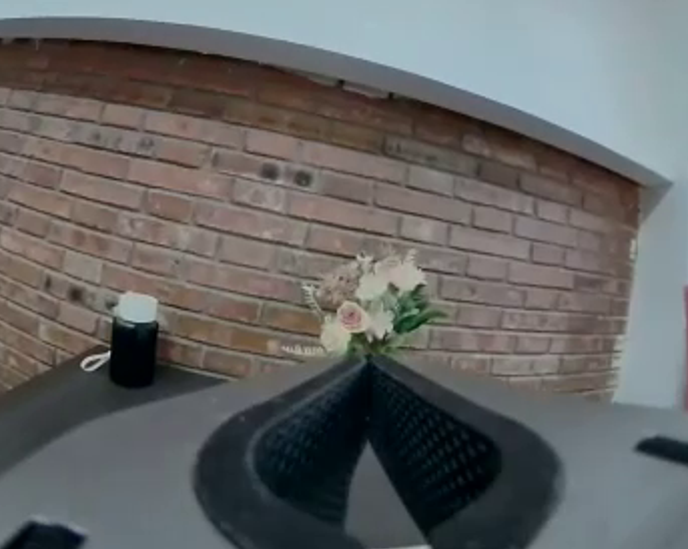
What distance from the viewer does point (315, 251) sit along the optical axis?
0.632 m

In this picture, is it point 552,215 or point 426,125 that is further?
point 552,215

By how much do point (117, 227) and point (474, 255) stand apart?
809 mm

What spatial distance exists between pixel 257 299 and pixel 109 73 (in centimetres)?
65.6

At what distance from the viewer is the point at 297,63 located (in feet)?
1.679

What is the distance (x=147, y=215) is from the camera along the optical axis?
22.90 inches

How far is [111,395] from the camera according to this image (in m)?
0.447

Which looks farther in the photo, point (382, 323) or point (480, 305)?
point (480, 305)

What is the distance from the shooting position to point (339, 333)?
0.401 meters

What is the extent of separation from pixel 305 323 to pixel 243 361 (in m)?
0.156

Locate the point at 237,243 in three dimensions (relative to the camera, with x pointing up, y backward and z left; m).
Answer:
(0.059, -0.611, 0.220)

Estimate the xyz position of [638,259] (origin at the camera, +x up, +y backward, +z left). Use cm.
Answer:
(-0.6, -74.2, -95.0)

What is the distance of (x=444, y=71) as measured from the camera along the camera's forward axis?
18.95 inches

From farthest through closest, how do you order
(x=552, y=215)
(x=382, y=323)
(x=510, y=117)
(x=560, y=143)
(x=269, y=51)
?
(x=552, y=215)
(x=560, y=143)
(x=510, y=117)
(x=269, y=51)
(x=382, y=323)

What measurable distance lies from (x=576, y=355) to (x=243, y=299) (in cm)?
90.1

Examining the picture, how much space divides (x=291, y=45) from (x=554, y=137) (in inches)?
25.39

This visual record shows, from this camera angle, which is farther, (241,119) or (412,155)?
(412,155)

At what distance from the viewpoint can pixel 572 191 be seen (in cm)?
69.8

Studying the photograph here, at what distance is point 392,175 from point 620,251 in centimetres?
78.9

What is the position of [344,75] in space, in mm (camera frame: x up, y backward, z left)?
(408, -531, 4)

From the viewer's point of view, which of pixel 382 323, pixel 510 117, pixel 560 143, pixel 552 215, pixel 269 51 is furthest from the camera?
pixel 552 215

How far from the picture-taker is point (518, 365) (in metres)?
0.725

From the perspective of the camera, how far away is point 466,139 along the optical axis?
2.109 ft
